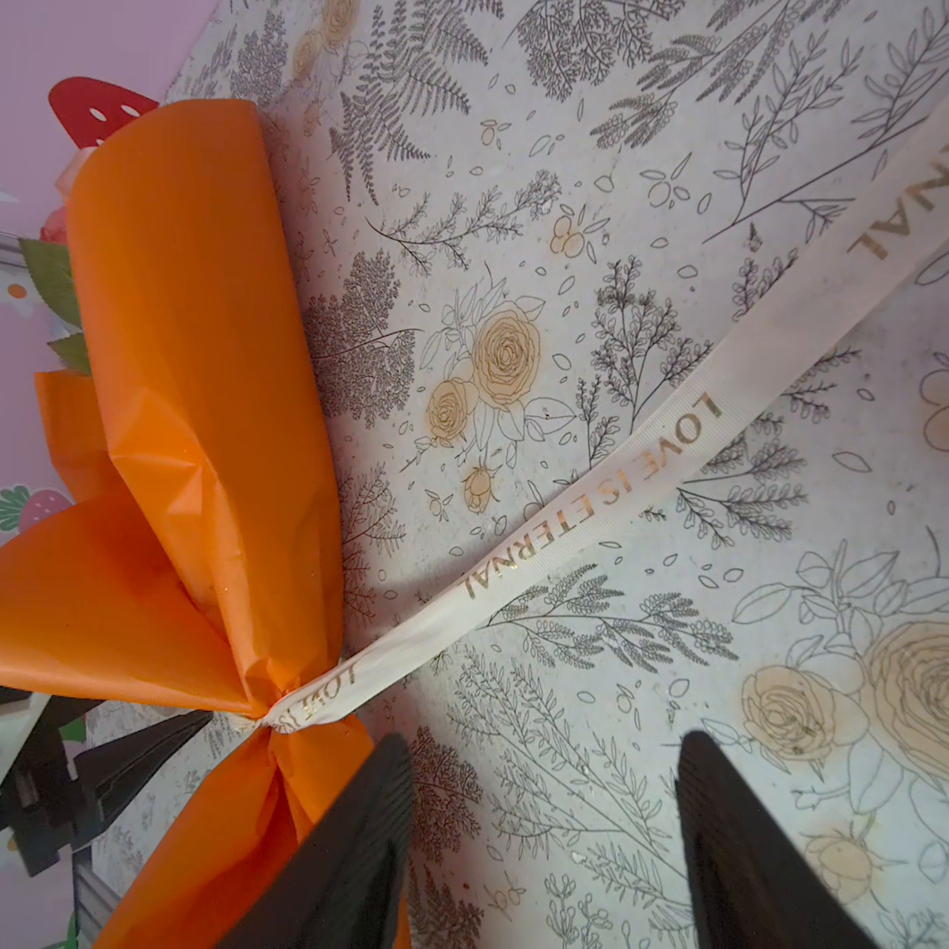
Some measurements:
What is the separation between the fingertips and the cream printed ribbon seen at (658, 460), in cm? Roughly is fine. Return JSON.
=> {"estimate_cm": 11}
